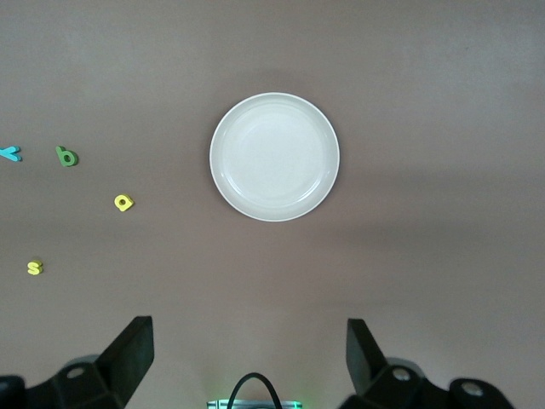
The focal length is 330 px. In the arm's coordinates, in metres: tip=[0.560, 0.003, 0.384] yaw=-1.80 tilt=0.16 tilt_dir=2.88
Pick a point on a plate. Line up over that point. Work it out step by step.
Plate: pixel (275, 157)
Where the gripper would land: (266, 178)
Error right in the image ≈ 0.015 m
Error up in the image ≈ 0.034 m
Image right, in the arm's axes = (cos(yaw), sin(yaw)) = (cos(-1.80), sin(-1.80)) = (-0.227, -0.974)
Image up, in the arm's axes = (-sin(yaw), cos(yaw)) = (0.974, -0.227)
Move = error right * image right + error up * image up = 0.015 * (-0.227, -0.974) + 0.034 * (0.974, -0.227) = (0.030, -0.022) m
Goal = tip + move = (0.560, 0.003) + (0.030, -0.022) = (0.590, -0.019) m
Distance to move = sqrt(0.030^2 + (-0.022)^2) = 0.037 m
Already lined up (within 0.02 m)? 0.037 >= 0.02, so no
